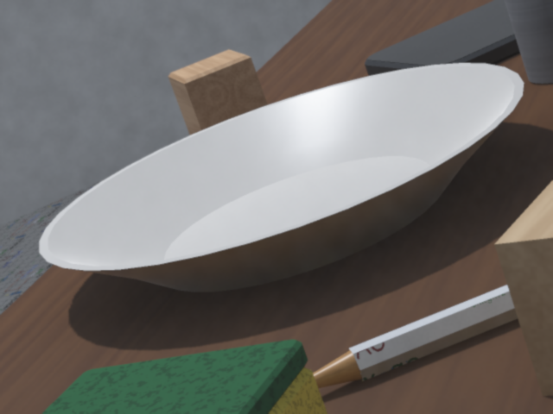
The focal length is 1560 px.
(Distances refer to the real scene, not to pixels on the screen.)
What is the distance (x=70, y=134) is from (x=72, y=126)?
21 mm

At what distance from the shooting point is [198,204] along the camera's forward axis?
551 mm

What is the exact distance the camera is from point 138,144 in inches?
165.03

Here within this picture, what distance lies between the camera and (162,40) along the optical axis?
4.185 metres

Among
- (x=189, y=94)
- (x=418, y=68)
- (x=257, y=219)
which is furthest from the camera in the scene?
(x=189, y=94)

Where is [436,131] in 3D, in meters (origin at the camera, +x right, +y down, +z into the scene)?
(0.054, -0.026, 0.528)

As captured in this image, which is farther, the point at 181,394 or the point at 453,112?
the point at 453,112

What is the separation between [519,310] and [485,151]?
0.196 meters

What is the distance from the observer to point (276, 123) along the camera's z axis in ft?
1.889

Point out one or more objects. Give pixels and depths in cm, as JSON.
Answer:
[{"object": "plate", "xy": [286, 181], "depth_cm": 55.2}]

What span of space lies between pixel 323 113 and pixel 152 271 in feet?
0.470

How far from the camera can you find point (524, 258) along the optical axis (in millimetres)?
323

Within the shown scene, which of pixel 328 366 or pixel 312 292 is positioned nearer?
pixel 328 366

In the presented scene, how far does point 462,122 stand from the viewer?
51.5cm

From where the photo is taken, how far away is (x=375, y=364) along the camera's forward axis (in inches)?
14.60

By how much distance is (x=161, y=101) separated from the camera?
4.204 metres

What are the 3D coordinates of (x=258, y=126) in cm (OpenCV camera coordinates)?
(-0.7, -3.0, 57.7)

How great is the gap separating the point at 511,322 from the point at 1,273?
330.5cm
